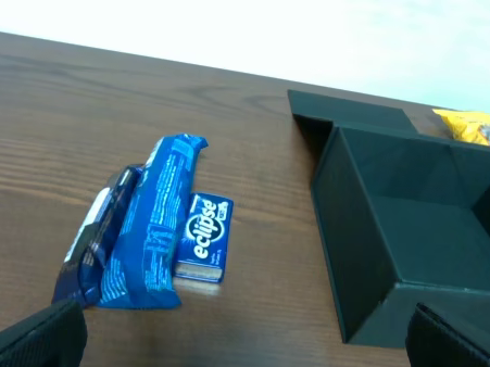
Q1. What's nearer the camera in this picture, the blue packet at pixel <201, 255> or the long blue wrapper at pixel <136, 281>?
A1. long blue wrapper

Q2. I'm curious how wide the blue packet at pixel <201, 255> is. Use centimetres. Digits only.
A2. 3.4

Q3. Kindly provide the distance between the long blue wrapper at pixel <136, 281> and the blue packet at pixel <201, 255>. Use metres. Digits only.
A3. 0.054

